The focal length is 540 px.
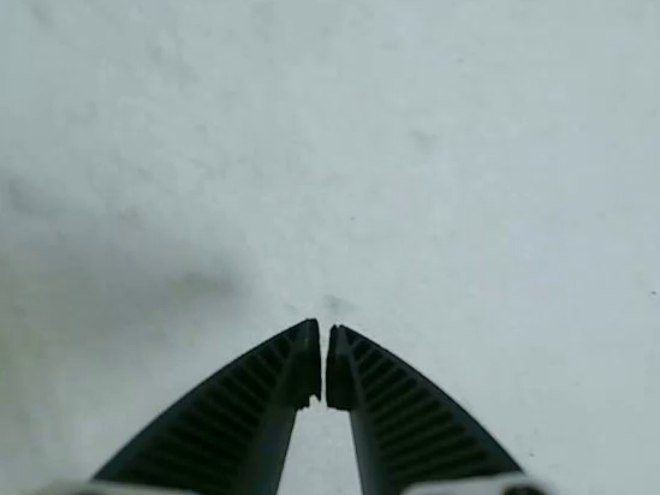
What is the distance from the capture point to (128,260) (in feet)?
0.51

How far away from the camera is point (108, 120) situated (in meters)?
0.14

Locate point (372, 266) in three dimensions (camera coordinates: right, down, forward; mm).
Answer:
(14, 6, 178)

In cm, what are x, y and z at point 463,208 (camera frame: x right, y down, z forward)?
(4.5, -1.3, 18.3)

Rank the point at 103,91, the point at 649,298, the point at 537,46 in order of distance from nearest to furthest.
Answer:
the point at 103,91 < the point at 537,46 < the point at 649,298

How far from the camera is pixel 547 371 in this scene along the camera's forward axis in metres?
0.21

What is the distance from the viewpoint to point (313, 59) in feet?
0.51

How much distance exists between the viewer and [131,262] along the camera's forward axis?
15.5 centimetres

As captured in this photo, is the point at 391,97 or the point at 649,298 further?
the point at 649,298

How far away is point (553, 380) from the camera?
0.706 feet

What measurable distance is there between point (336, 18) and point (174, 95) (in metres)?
0.05

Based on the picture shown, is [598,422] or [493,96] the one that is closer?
[493,96]

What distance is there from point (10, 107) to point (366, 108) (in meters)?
0.10

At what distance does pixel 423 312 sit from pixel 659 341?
0.360ft

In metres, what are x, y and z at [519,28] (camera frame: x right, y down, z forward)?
(0.060, -0.069, 0.172)

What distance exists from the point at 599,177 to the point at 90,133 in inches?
6.58

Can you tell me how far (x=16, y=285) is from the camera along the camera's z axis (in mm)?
147

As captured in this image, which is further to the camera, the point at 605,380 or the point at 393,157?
the point at 605,380

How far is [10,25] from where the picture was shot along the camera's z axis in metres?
0.13

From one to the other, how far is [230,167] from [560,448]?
0.576 feet

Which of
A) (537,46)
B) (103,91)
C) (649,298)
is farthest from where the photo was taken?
(649,298)

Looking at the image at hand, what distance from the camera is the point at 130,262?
155 millimetres

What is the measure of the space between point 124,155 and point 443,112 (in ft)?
0.31
